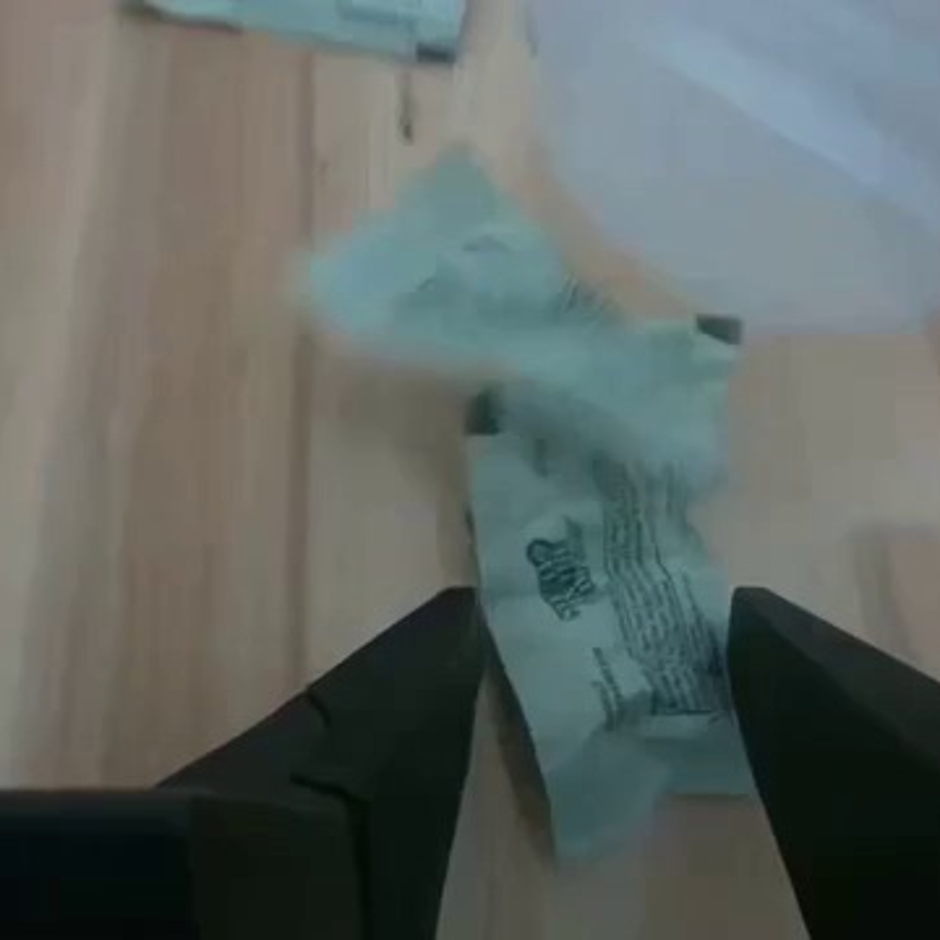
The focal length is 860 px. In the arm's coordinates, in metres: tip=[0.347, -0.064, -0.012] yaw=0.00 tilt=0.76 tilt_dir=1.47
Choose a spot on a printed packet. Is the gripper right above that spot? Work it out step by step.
Printed packet: at (617, 641)
Going straight down, the gripper lands at: (600, 622)
Gap right in the picture: about 0.002 m
Gap up in the picture: about -0.002 m
Picture right, in the arm's axes = (cos(yaw), sin(yaw)) = (cos(0.00), sin(0.00)) = (1.000, 0.000)
Picture up, in the arm's axes = (-sin(yaw), cos(yaw)) = (0.000, 1.000)
Move = gap right * picture right + gap up * picture up = 0.002 * (1.000, 0.000) + (-0.002) * (0.000, 1.000) = (0.002, -0.002) m
Target = tip + move = (0.347, -0.064) + (0.002, -0.002) = (0.349, -0.066) m
Length of the move = sqrt(0.002^2 + (-0.002)^2) = 0.003 m
Lined up (within 0.02 m)? 0.003 < 0.02, so yes
